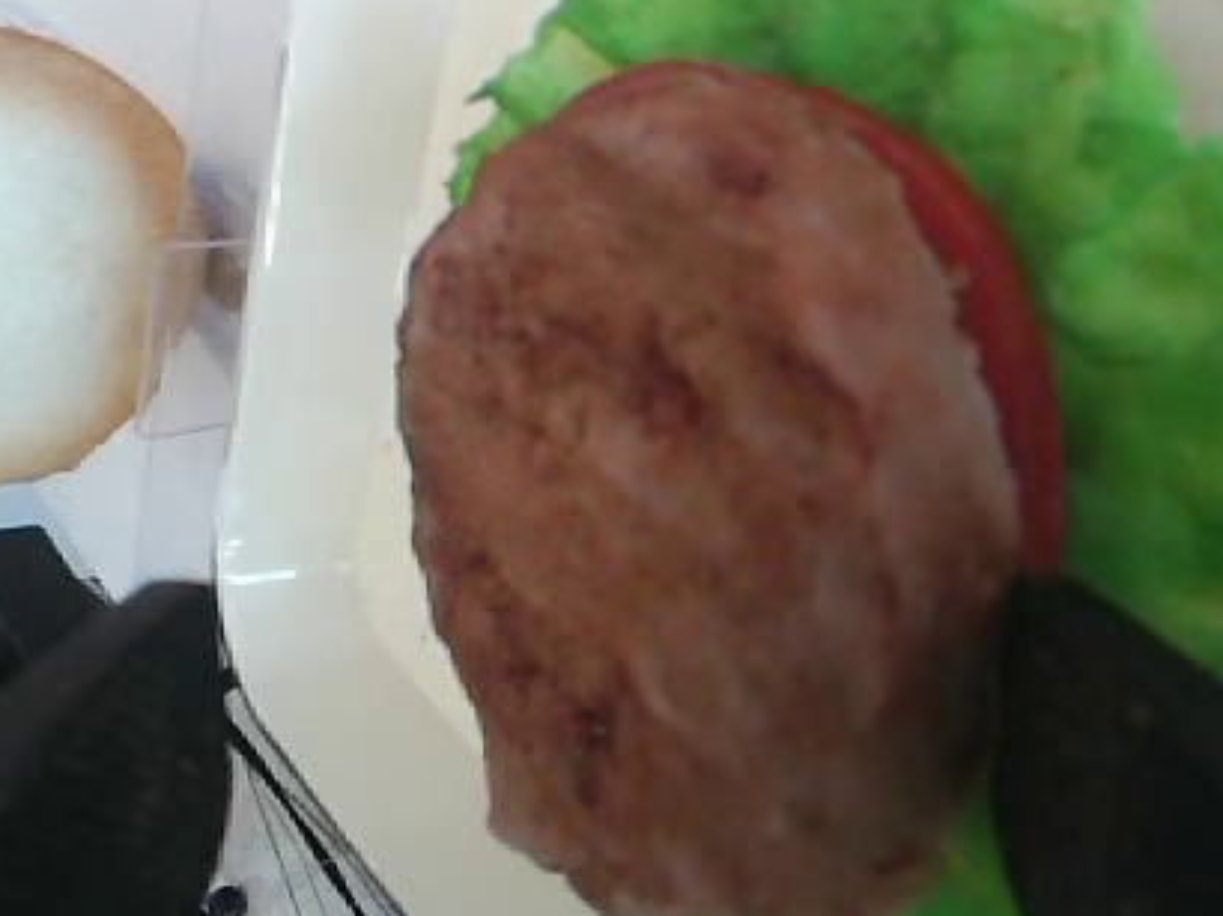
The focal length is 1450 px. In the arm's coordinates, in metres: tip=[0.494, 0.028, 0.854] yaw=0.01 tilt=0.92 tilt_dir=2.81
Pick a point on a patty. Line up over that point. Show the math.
Patty: pixel (699, 571)
Where the gripper would land: (668, 656)
Gap right in the picture ~ 0.002 m
Gap up in the picture ~ 0.008 m
Picture right, in the arm's axes = (cos(yaw), sin(yaw)) = (cos(0.01), sin(0.01)) = (1.000, 0.010)
Picture up, in the arm's axes = (-sin(yaw), cos(yaw)) = (-0.010, 1.000)
Move = gap right * picture right + gap up * picture up = 0.002 * (1.000, 0.010) + 0.008 * (-0.010, 1.000) = (0.002, 0.008) m
Goal = tip + move = (0.494, 0.028) + (0.002, 0.008) = (0.496, 0.036) m
Length of the move = sqrt(0.002**2 + 0.008**2) = 0.008 m
Lined up before the move (within 0.02 m)? 0.008 < 0.02, so yes
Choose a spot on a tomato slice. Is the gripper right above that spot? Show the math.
Tomato slice: pixel (997, 314)
Where the gripper would land: (668, 656)
Gap right in the picture ~ 0.011 m
Gap up in the picture ~ 0.030 m
Picture right, in the arm's axes = (cos(yaw), sin(yaw)) = (cos(0.01), sin(0.01)) = (1.000, 0.010)
Picture up, in the arm's axes = (-sin(yaw), cos(yaw)) = (-0.010, 1.000)
Move = gap right * picture right + gap up * picture up = 0.011 * (1.000, 0.010) + 0.030 * (-0.010, 1.000) = (0.011, 0.030) m
Goal = tip + move = (0.494, 0.028) + (0.011, 0.030) = (0.505, 0.058) m
Length of the move = sqrt(0.011**2 + 0.030**2) = 0.032 m
Lined up (within 0.02 m)? 0.032 >= 0.02, so no
